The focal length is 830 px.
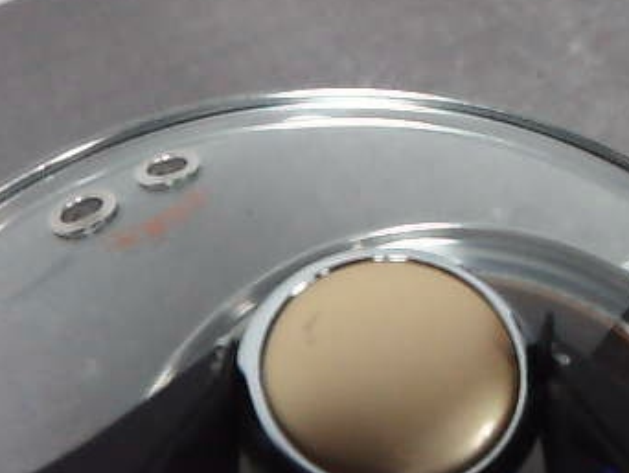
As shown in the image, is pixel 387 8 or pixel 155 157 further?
pixel 387 8

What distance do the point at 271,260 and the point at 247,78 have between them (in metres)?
0.430

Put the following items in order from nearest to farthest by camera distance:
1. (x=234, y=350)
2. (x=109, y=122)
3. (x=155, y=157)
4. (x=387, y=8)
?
(x=234, y=350) → (x=155, y=157) → (x=109, y=122) → (x=387, y=8)

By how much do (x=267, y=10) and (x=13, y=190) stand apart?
0.474m

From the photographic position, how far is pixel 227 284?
0.594 feet

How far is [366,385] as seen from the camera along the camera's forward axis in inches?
4.53

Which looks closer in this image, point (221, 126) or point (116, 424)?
point (116, 424)

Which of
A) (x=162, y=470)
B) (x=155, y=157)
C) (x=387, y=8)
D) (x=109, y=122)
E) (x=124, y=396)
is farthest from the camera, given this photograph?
(x=387, y=8)

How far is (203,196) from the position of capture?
0.636 ft

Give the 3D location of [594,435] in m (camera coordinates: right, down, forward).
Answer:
(0.033, 0.023, 0.096)

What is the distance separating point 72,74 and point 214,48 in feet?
0.336

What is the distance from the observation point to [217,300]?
0.587 ft

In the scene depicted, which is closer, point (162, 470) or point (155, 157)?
point (162, 470)

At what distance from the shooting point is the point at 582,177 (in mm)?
196

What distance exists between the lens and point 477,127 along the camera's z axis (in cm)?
20.5

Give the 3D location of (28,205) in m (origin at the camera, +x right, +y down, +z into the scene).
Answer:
(-0.063, -0.007, 0.193)

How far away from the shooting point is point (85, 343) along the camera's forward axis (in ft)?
0.574

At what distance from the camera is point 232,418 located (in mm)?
116

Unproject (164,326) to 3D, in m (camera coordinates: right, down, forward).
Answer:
(-0.031, 0.018, 0.176)

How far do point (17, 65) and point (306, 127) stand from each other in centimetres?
48.5

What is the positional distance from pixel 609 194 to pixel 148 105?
1.466 feet

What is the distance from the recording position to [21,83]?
0.617 m

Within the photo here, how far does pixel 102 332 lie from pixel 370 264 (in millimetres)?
73
